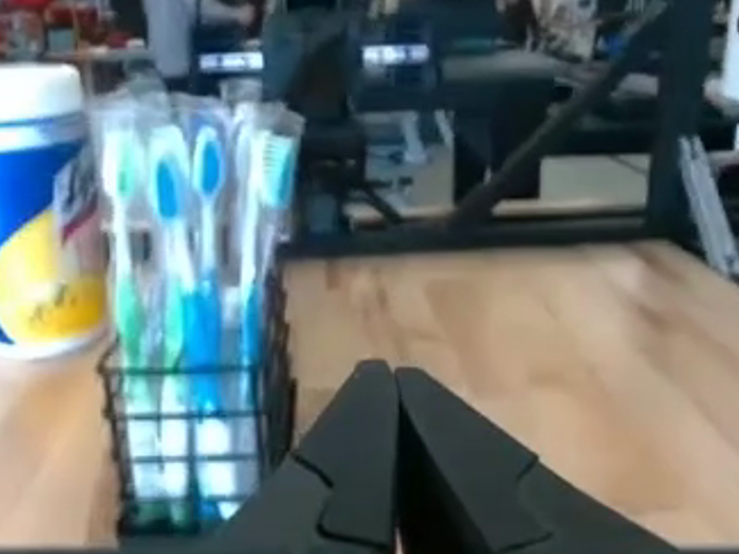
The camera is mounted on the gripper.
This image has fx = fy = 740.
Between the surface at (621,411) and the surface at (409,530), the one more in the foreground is the surface at (409,530).
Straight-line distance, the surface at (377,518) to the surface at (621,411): 0.444m.
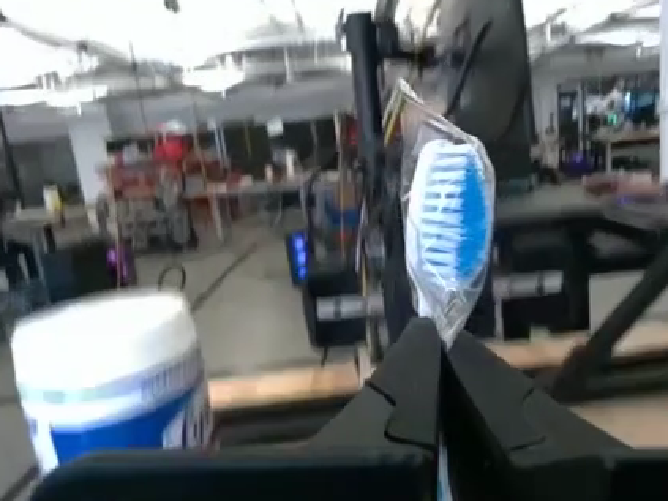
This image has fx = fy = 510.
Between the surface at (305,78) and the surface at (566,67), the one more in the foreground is the surface at (566,67).
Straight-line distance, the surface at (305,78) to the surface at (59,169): 2.202m.
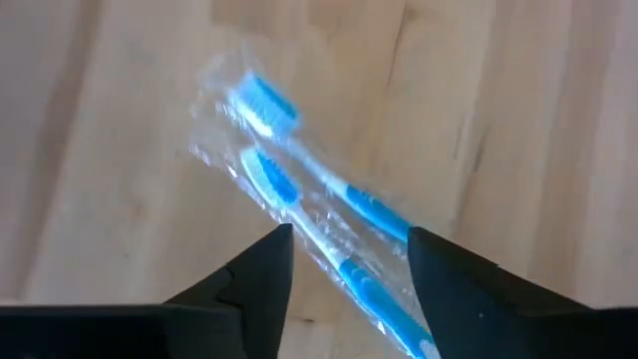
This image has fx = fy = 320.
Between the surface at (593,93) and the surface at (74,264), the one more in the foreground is the surface at (74,264).
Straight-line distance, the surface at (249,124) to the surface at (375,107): 0.068m.
